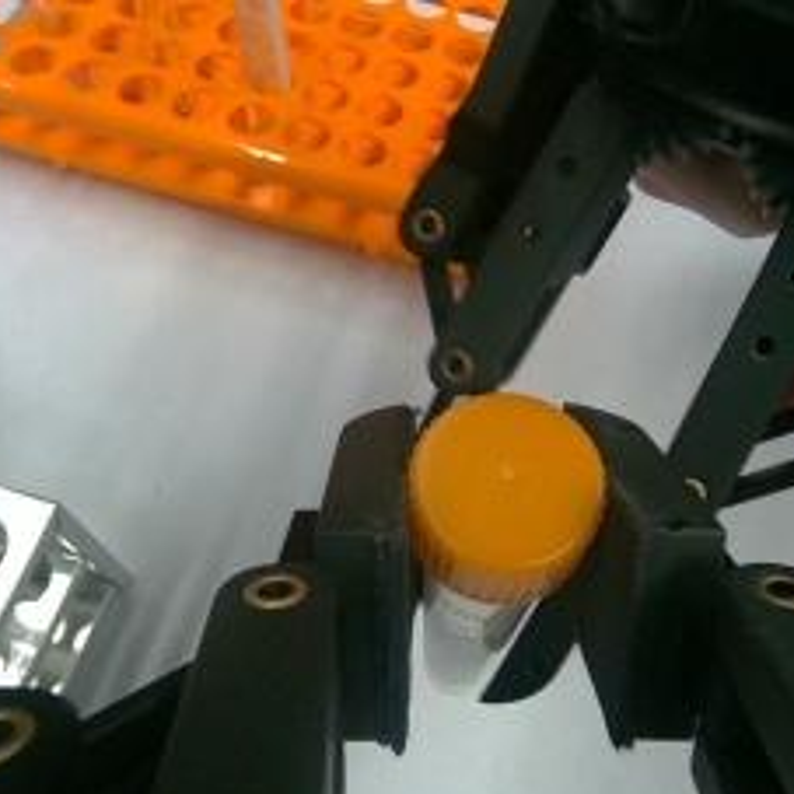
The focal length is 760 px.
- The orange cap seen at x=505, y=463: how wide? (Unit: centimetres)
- Probably around 1.9 centimetres.
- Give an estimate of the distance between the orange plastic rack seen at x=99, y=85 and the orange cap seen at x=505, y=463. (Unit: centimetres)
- About 28.3 centimetres apart.
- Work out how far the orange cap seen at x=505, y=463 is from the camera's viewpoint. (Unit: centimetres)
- About 7.5 centimetres.
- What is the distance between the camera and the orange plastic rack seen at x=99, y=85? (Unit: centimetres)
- Depth: 28.8 centimetres.
